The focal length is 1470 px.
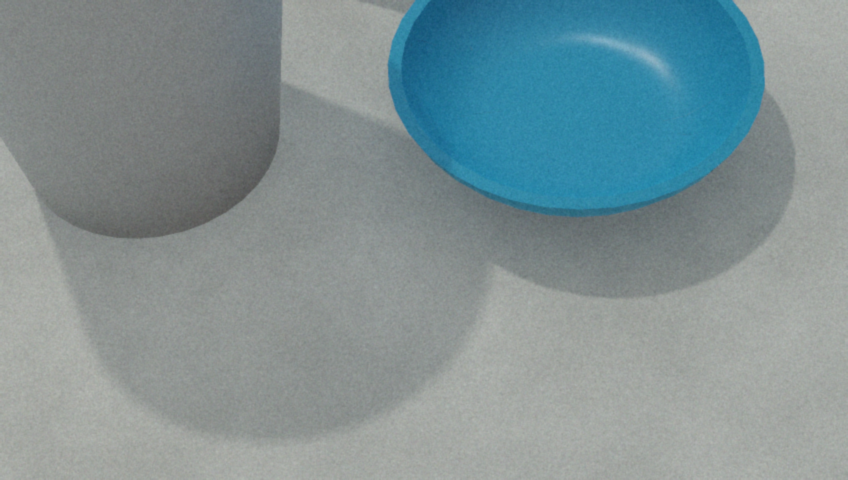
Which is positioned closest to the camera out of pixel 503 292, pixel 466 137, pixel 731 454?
pixel 731 454

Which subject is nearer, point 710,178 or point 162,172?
point 162,172

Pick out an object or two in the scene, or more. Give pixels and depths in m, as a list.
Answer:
- bowl (576, 96): 0.338 m

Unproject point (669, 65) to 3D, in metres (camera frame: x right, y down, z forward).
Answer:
(0.057, -0.040, 0.340)

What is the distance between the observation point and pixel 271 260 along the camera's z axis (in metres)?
0.317

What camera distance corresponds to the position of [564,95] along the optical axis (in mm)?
338

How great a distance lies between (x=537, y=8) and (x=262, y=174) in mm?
77

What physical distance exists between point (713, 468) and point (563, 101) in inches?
3.79

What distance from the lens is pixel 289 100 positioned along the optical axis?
34.6 centimetres

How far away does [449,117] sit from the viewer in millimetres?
332

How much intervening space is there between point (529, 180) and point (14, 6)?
0.119 m

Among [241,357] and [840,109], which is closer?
[241,357]

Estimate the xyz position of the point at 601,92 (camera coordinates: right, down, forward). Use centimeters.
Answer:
(4.1, -3.4, 33.8)

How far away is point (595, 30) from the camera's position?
1.144 ft

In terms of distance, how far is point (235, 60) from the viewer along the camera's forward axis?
0.288 m

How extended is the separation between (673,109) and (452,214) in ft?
0.186

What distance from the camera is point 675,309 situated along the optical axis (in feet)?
1.001

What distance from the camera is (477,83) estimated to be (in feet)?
1.118
